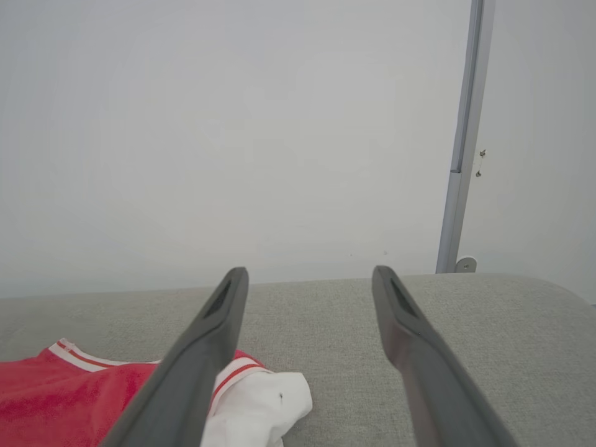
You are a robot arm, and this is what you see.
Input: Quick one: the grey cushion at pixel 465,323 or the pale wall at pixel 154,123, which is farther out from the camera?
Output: pale wall
